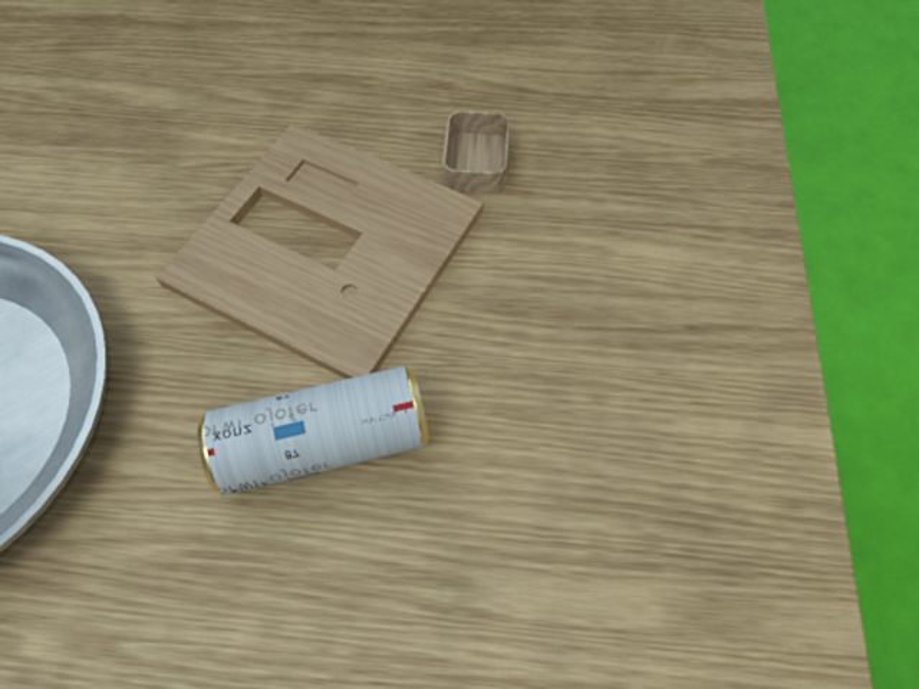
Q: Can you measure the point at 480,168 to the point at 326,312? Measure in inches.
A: 7.1
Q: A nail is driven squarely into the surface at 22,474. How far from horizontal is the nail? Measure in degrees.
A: 90
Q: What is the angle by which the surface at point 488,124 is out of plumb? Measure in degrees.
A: 0
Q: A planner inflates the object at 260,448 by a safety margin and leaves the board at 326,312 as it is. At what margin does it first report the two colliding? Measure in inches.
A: 0.4
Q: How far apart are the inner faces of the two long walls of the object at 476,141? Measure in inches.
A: 1.8
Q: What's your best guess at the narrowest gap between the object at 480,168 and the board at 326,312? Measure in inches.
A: 0.2
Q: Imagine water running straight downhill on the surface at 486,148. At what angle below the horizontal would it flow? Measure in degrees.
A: 0
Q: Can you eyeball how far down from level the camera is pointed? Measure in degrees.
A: 61
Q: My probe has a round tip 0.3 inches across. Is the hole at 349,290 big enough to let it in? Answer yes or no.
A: yes
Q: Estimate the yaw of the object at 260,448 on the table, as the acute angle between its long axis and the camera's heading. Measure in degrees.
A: 76
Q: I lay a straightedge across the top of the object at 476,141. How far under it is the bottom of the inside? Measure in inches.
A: 0.9
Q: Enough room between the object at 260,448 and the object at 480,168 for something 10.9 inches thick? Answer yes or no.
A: no
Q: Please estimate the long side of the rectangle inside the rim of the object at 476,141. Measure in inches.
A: 2.4
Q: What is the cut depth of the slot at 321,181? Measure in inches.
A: 0.2
